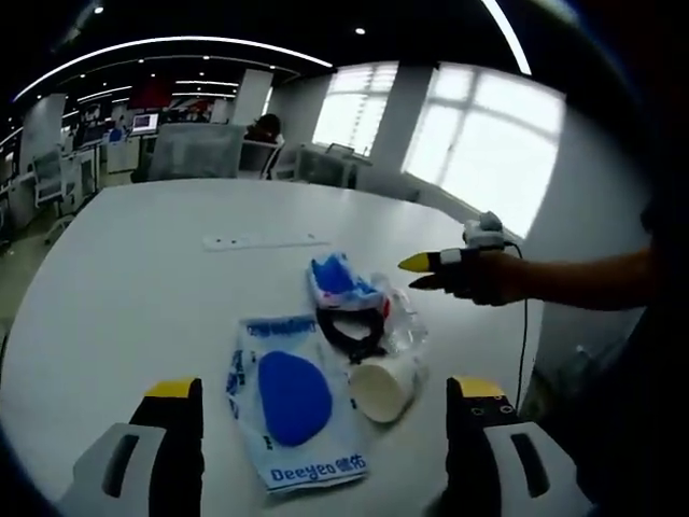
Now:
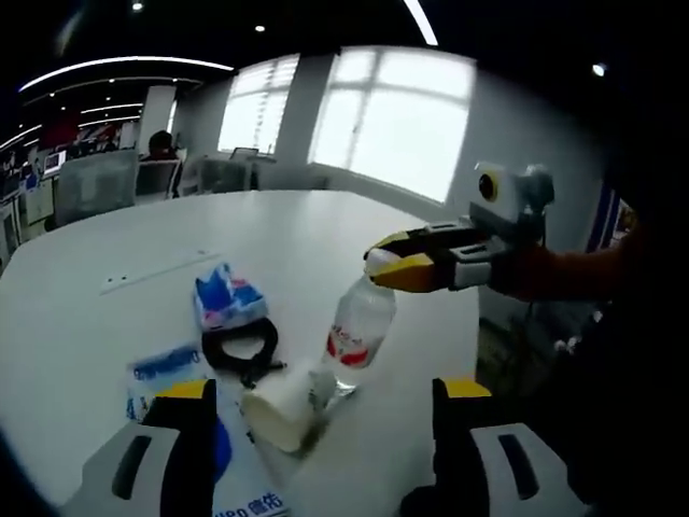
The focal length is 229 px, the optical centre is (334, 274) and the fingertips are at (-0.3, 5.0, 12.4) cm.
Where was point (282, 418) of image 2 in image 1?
[397, 388]
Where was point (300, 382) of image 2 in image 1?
[407, 365]
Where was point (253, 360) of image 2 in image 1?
[362, 341]
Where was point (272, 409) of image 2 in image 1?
[390, 380]
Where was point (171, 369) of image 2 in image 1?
[286, 334]
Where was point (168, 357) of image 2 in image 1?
[287, 321]
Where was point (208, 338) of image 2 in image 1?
[322, 314]
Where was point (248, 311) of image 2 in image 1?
[365, 299]
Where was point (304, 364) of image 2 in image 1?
[409, 352]
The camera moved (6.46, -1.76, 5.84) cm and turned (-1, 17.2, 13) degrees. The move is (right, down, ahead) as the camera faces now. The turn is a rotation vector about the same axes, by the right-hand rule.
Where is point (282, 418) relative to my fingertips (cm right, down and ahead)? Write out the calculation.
Same point in image 1: (397, 388)
Lens distortion: too large to triangulate
Estimated depth: about 15.7 cm
Right of the camera: about -4.2 cm
Down from the camera: about 11.8 cm
Offset = (right, down, depth) - fingertips = (-4.2, 11.8, 15.7) - (-0.3, 5.0, 12.4) = (-3.9, 6.8, 3.3) cm
Would the fingertips close on that exact spot? no
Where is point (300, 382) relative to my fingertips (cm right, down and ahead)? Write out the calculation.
Same point in image 1: (407, 365)
Lens distortion: too large to triangulate
Estimated depth: about 19.6 cm
Right of the camera: about -3.1 cm
Down from the camera: about 10.2 cm
Offset = (right, down, depth) - fingertips = (-3.1, 10.2, 19.6) - (-0.3, 5.0, 12.4) = (-2.8, 5.2, 7.2) cm
Would the fingertips close on that exact spot? no
